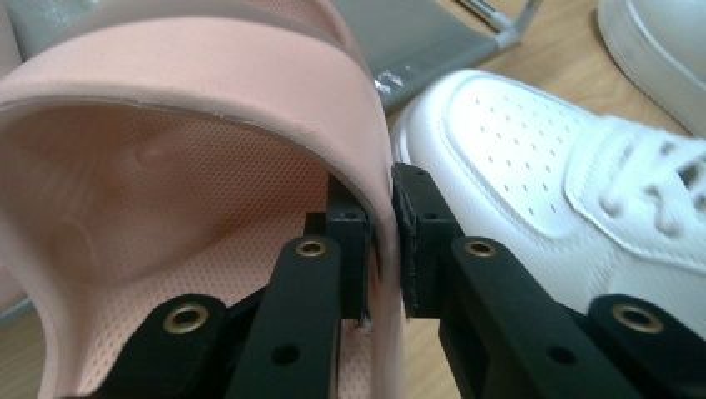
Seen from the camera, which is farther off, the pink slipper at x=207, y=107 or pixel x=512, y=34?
pixel x=512, y=34
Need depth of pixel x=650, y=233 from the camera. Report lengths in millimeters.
118 mm
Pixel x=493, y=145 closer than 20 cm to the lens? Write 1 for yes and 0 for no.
1
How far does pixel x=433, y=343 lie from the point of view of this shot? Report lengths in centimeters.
16.1 cm
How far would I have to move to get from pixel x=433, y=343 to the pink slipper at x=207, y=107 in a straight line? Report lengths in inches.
5.4 in
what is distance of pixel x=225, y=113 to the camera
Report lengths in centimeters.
7.2 cm
